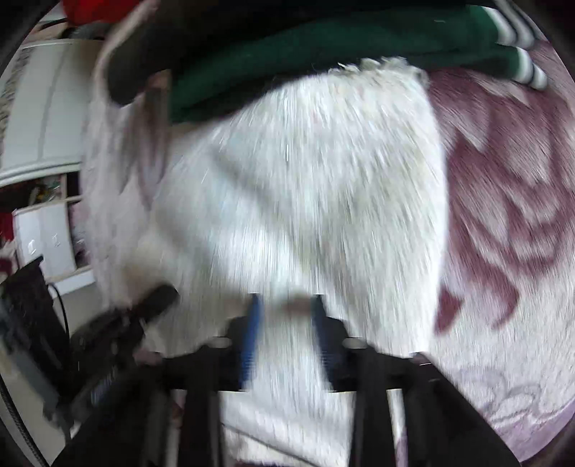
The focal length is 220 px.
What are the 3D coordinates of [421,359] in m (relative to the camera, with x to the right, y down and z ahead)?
(0.051, 0.042, 0.065)

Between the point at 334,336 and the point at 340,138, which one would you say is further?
the point at 340,138

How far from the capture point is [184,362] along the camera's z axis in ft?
0.221

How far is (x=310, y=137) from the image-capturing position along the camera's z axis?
0.122 metres

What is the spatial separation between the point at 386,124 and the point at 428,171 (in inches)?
1.48

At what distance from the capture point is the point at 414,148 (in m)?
0.105

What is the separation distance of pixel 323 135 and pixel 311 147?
0.036ft

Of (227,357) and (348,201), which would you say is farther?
(348,201)

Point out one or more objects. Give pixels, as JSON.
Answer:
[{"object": "green garment", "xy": [323, 50]}]

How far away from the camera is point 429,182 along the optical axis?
0.339 ft

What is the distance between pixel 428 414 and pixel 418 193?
0.351 feet

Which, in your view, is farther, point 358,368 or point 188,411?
point 358,368

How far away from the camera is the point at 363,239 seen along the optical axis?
0.115 meters

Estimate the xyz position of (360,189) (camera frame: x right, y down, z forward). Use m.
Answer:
(0.042, -0.032, 0.115)

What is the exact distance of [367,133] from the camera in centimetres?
11.3

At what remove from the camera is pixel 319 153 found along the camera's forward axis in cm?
12.2

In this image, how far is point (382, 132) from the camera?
0.363ft

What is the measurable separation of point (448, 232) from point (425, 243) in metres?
0.019
